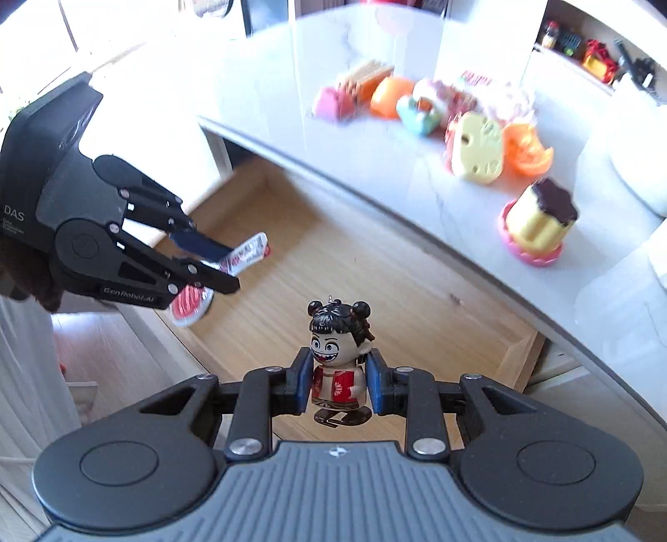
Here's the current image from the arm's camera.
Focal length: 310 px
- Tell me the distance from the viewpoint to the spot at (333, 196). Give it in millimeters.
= 261
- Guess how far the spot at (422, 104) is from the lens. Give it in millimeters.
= 249
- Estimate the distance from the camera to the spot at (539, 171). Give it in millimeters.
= 225
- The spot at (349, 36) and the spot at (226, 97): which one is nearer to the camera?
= spot at (226, 97)
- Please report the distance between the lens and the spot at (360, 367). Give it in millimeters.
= 129
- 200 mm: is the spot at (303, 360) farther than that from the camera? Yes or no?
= No
